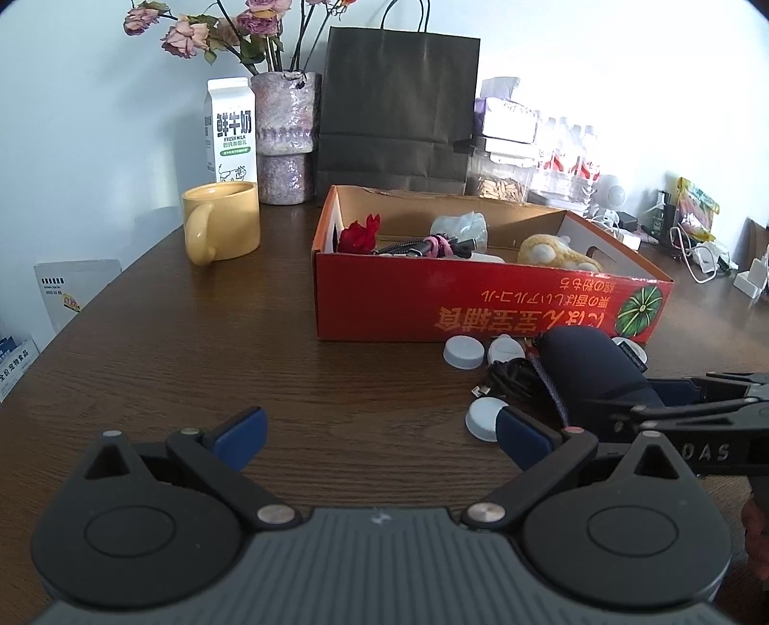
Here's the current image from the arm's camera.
Quick check: width of the white bottle cap at <463, 352>?
Answer:
0.029m.
What depth would a depth sensor at the camera report for the red flower at <356, 239>?
Answer:
0.331m.
Depth reading at the milk carton?
Answer:
0.481m.
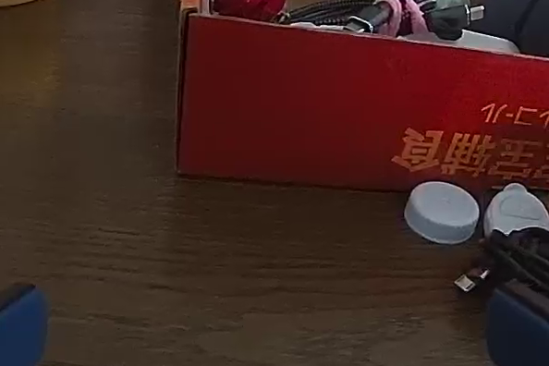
What depth would a depth sensor at the camera report for the orange-and-red cardboard box?
Answer:
0.259m.
Depth reading at the white bottle cap at <444, 213>?
Answer:
0.266m.
